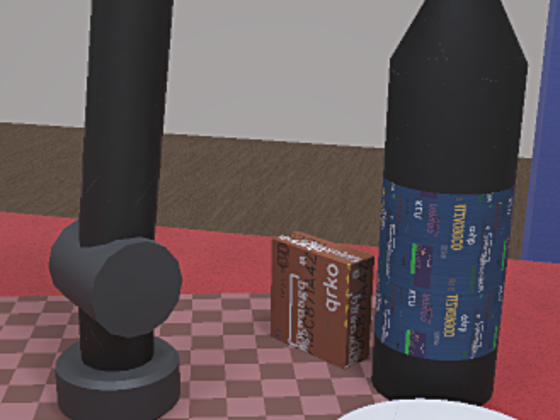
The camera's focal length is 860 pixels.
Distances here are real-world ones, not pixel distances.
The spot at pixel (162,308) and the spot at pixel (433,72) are 22.6 cm apart.
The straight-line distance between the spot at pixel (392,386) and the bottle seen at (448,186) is 15.1 cm.
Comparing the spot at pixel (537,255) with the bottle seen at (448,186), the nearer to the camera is the bottle seen at (448,186).
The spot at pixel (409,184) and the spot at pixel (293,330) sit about 18.1 cm from each other.
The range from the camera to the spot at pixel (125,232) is 53.3 cm.
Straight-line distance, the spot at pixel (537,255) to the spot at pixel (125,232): 233.6 cm.
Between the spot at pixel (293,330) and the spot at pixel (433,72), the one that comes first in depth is the spot at pixel (433,72).
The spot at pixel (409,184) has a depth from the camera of 55.0 cm.
